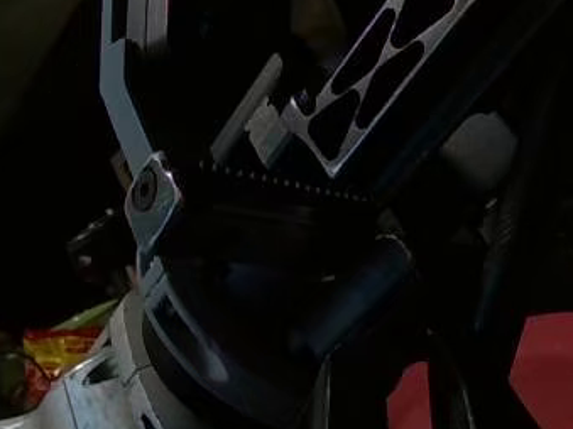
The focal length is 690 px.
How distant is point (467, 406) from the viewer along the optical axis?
81 millimetres

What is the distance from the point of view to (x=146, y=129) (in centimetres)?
12.8

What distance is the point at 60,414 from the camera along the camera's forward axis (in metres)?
0.175

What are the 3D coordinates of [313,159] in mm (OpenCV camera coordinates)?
(5, -10, 128)

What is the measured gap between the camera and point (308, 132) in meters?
0.125

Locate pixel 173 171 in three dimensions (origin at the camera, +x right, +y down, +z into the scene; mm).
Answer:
(-18, -7, 113)

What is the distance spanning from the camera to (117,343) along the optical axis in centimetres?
16.8

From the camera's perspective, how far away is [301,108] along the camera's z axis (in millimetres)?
132

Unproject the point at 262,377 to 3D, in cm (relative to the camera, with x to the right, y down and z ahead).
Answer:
(-0.5, 3.2, 13.5)

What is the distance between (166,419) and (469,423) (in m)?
0.092

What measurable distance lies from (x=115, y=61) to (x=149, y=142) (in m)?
0.029

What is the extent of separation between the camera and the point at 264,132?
0.146 metres

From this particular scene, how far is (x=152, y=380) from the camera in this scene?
0.157 meters

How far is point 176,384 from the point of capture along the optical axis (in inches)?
6.05
